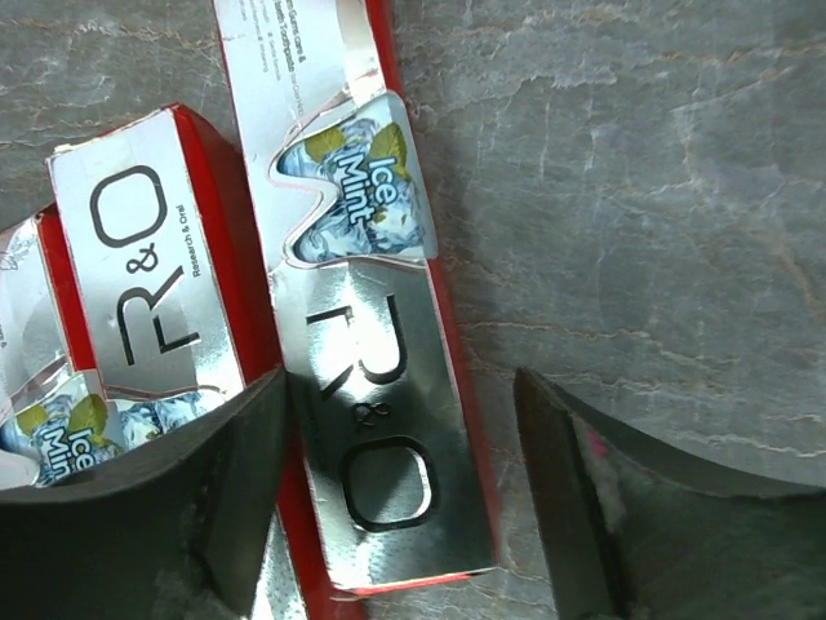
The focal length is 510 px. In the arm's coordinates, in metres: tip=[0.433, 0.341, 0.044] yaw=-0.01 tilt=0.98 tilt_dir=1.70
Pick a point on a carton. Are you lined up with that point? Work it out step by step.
Carton: pixel (405, 504)
Spot straight below the gripper: (404, 381)
Error right in the image: about 0.003 m
Error up in the image: about -0.032 m
Image right, in the arm's axes = (cos(yaw), sin(yaw)) = (cos(-0.01), sin(-0.01)) = (1.000, -0.010)
Image up, in the arm's axes = (-sin(yaw), cos(yaw)) = (0.010, 1.000)
Move = error right * image right + error up * image up = 0.003 * (1.000, -0.010) + (-0.032) * (0.010, 1.000) = (0.003, -0.032) m
Goal = tip + move = (0.433, 0.341) + (0.003, -0.032) = (0.436, 0.309) m
Length of the move = sqrt(0.003^2 + (-0.032)^2) = 0.032 m
Lined up (within 0.02 m)? 0.032 >= 0.02, so no
